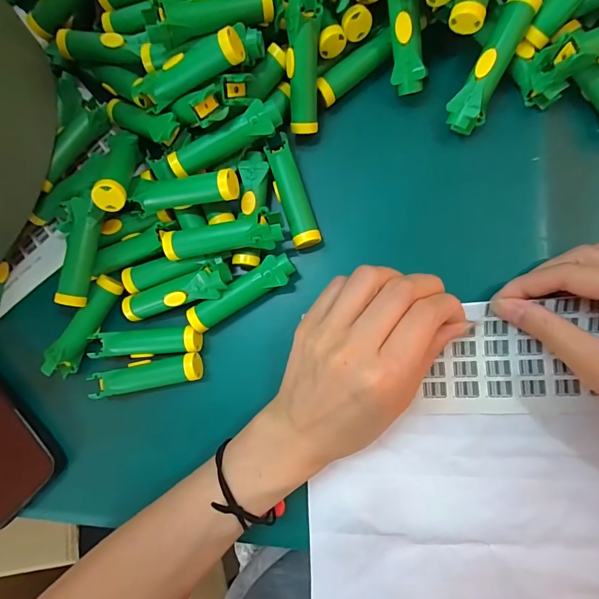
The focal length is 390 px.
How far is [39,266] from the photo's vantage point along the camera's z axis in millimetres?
315

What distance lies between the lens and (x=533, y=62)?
248mm

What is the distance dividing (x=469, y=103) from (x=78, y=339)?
1.032 ft

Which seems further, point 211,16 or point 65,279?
point 65,279

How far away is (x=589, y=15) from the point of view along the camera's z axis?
252mm

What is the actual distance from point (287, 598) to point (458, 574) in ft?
0.423

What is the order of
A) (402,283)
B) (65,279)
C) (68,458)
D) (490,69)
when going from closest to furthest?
(402,283) < (490,69) < (65,279) < (68,458)

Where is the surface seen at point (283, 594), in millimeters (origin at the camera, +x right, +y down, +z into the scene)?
(-12, 224, 298)

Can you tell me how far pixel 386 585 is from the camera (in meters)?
0.256

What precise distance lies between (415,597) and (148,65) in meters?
0.392

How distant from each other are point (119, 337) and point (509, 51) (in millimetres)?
322

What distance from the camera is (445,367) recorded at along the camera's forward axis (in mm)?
259

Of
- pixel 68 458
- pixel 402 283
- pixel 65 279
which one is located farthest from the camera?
pixel 68 458

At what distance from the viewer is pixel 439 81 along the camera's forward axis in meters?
0.278

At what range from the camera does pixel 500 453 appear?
9.88 inches

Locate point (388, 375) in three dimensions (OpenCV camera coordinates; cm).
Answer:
(4.4, 3.7, 19.3)

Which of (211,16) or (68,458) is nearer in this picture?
(211,16)

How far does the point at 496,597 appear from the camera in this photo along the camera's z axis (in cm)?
24.4

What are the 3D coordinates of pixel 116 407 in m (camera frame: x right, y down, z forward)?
(-0.139, 0.082, 0.297)

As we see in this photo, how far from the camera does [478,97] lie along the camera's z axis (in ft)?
0.821

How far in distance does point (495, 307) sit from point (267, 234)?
0.492 feet

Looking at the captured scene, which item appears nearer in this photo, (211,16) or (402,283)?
(402,283)

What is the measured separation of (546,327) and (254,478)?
19.0 centimetres
